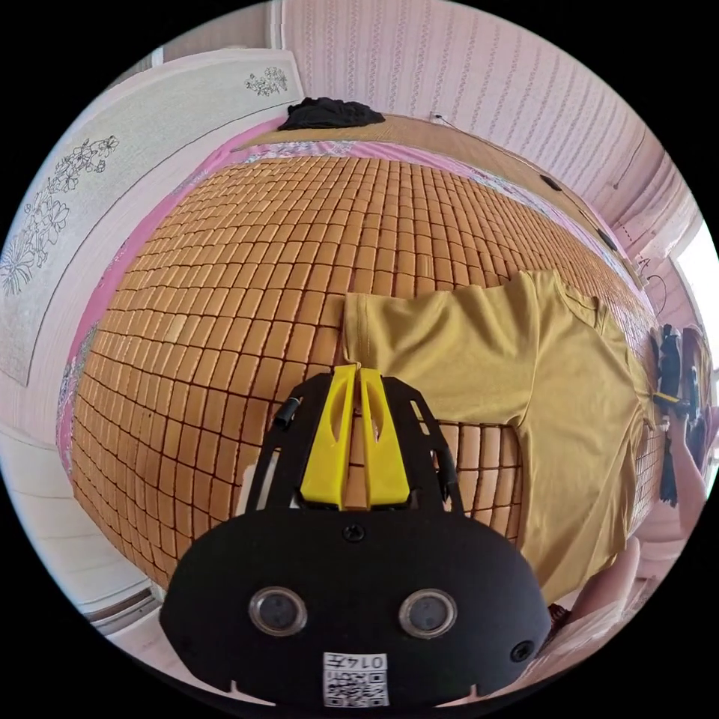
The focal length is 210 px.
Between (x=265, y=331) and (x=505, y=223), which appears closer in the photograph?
(x=265, y=331)

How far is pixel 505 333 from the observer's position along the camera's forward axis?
0.195 meters

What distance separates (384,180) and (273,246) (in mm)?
251

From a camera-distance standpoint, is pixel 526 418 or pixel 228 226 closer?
pixel 526 418

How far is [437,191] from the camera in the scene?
292 mm

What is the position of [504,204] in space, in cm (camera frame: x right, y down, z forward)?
(31.6, -36.2, 32.0)

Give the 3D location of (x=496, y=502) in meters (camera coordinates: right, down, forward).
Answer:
(0.122, 0.124, 0.144)

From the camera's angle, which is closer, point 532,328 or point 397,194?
point 532,328

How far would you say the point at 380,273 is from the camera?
21.1cm

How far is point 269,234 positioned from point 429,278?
209 mm

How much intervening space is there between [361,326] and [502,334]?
0.150 meters

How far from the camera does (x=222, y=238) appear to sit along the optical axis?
0.226 meters

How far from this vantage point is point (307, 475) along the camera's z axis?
0.064 m

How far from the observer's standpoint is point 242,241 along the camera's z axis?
22.4 cm

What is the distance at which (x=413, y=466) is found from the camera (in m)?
0.068

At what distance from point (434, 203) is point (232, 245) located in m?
0.312

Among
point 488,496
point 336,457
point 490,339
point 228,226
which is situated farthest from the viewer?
point 228,226

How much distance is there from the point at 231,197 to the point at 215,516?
474mm

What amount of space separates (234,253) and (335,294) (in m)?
0.157

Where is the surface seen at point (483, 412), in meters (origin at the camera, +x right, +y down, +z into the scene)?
(0.107, 0.040, 0.167)

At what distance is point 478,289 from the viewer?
7.91 inches

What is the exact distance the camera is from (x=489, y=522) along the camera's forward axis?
0.453 ft

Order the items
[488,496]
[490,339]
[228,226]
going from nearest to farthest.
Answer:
[488,496]
[490,339]
[228,226]
